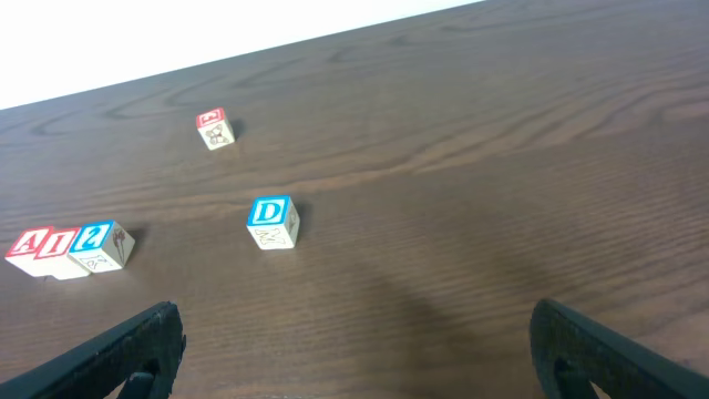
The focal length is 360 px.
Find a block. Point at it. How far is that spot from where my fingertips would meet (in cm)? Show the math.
Where the fingertips would meet: pixel (350, 330), depth ≈ 9.5 cm
Block: pixel (274, 220), depth ≈ 26.9 cm
Forward = object depth - fingertip depth = 26.9 - 9.5 = 17.4 cm
Right of the fingertips ≈ -5.7 cm
Down from the fingertips ≈ -1.8 cm
Total distance = √(forward² + right² + down²) = √(17.4² + (-5.7)² + (-1.8)²) = 18.4 cm
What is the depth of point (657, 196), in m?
0.259
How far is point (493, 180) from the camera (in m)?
0.297
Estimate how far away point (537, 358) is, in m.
0.090
